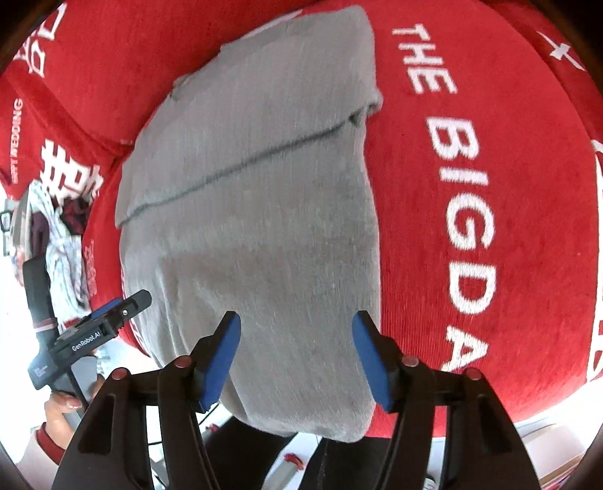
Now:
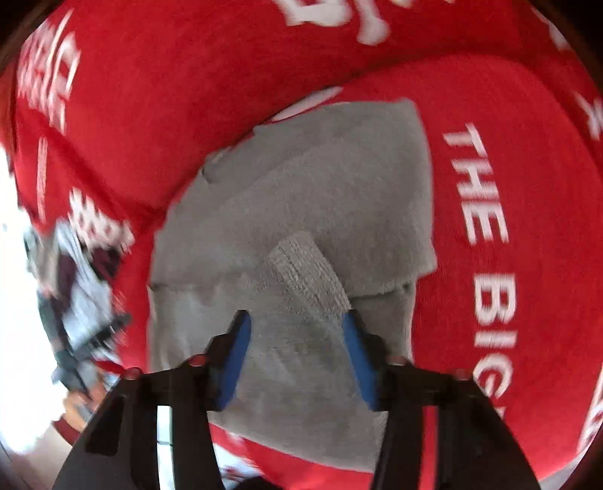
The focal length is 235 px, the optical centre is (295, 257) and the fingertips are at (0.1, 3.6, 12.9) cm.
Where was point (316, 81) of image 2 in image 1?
[280, 3]
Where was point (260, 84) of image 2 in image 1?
[227, 7]
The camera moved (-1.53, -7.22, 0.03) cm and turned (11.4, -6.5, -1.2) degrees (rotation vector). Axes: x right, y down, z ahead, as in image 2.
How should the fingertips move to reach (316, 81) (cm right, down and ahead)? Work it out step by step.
Same point in image 1: (280, 3)
Lens distortion: too large to triangulate
Depth by eye ≈ 21.3 cm
Right of the camera ≈ 2.3 cm
Down from the camera ≈ -20.4 cm
Offset = (right, down, depth) - fingertips = (2.3, -20.4, 21.3) - (0.1, 3.6, 12.9) = (2.2, -24.0, 8.4) cm
Would the fingertips close on that exact spot? no
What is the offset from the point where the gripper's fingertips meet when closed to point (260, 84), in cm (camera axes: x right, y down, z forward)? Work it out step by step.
Same point in image 1: (227, 7)
Lens distortion: too large to triangulate
Depth by eye ≈ 20.6 cm
Right of the camera ≈ -4.0 cm
Down from the camera ≈ -19.3 cm
Offset = (right, down, depth) - fingertips = (-4.0, -19.3, 20.6) - (0.1, 3.6, 12.9) = (-4.1, -22.9, 7.7) cm
Would the fingertips close on that exact spot? no
